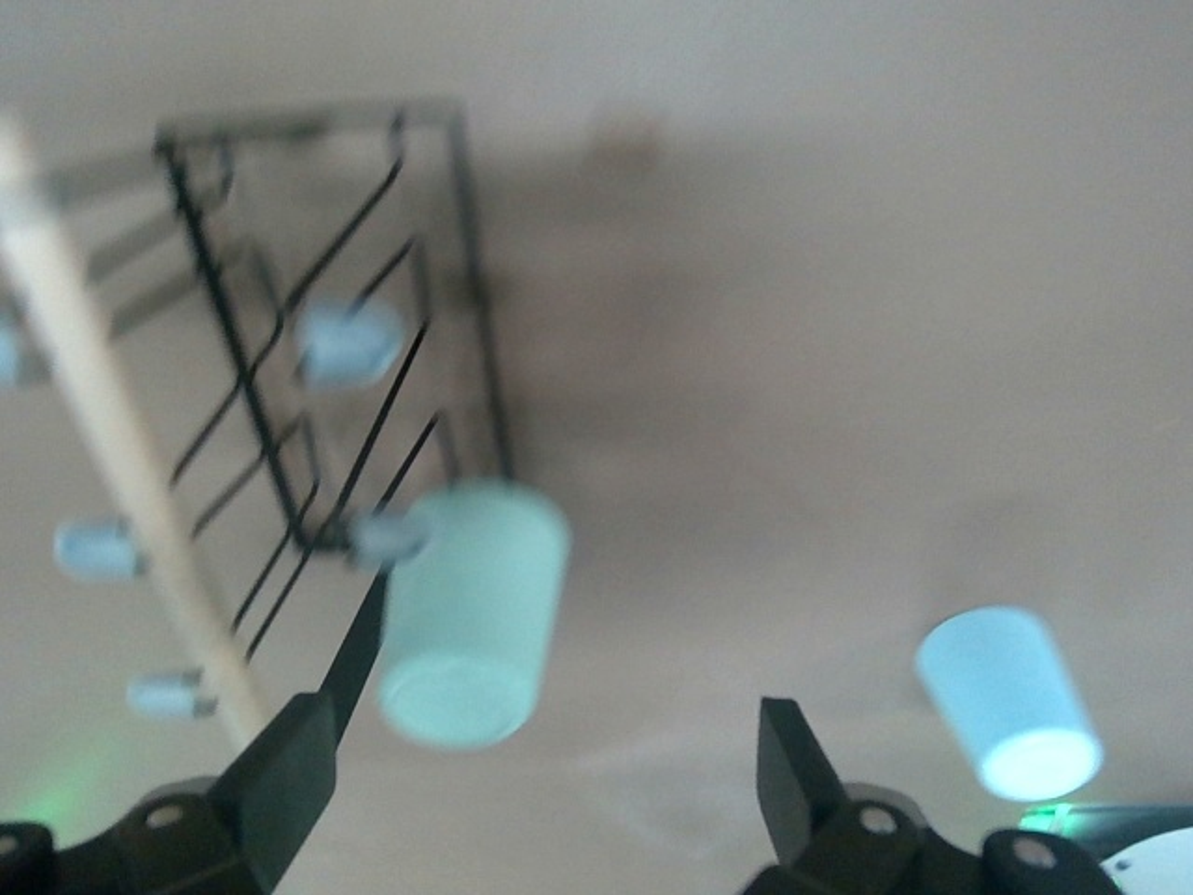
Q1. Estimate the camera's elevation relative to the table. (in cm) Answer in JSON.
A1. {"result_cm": 33.0}

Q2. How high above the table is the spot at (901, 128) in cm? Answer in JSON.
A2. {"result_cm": 0.0}

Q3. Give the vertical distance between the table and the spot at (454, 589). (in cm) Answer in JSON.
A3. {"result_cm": 12.4}

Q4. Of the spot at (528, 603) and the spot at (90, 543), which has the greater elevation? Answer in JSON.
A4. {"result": "spot at (90, 543)"}

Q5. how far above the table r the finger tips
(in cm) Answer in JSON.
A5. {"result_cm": 21.9}

